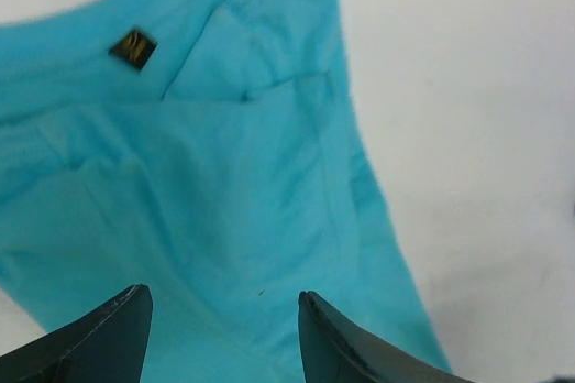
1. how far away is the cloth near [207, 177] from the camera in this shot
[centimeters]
23.4 centimeters
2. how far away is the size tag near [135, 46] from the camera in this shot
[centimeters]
20.6 centimeters
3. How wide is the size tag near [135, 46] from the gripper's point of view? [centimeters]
1.5 centimeters
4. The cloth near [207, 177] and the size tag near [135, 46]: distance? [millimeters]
73 millimeters
